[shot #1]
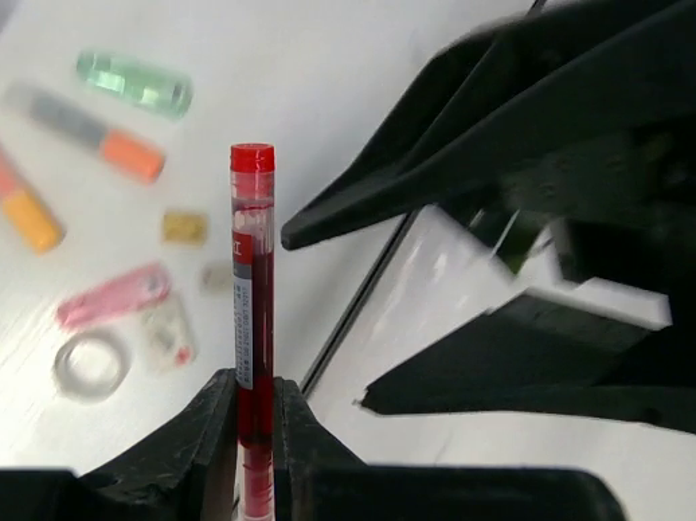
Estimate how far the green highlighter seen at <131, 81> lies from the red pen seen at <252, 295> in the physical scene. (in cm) 35.0 cm
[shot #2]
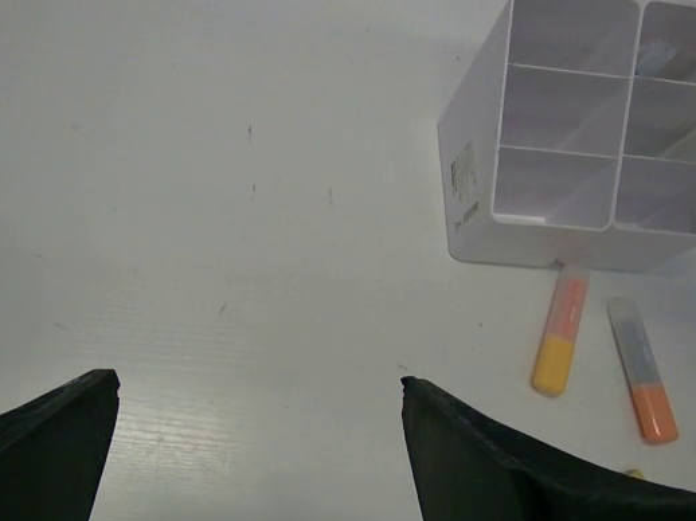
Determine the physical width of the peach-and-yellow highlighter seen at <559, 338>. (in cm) 2.5 cm
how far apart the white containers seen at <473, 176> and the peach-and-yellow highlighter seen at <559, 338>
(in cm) 14.3 cm
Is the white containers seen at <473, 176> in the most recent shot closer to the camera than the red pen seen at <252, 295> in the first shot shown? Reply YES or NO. NO
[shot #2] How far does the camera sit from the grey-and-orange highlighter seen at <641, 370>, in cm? 41.4 cm
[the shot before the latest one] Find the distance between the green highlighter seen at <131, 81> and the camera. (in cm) 40.2 cm
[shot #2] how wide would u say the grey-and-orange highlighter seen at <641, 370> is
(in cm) 2.4 cm
